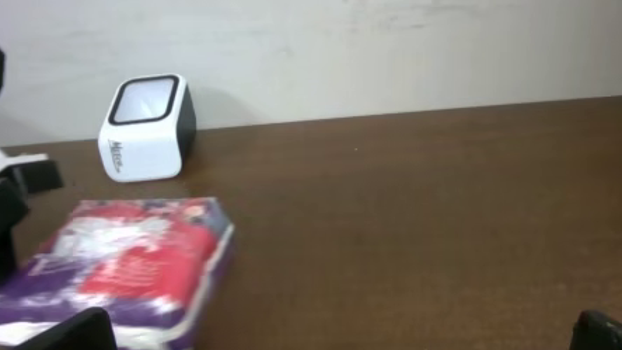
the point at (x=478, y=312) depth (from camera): 30.8 cm
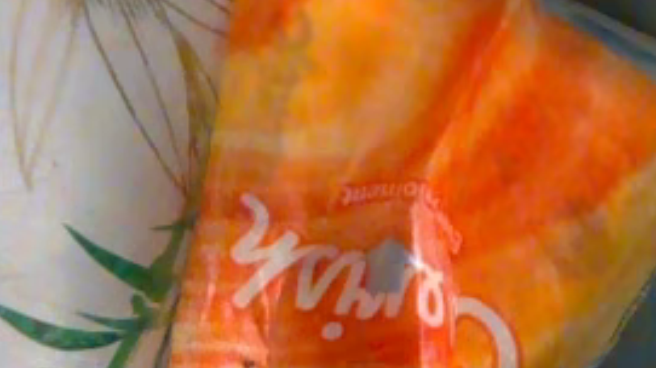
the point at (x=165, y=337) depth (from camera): 10.0 cm
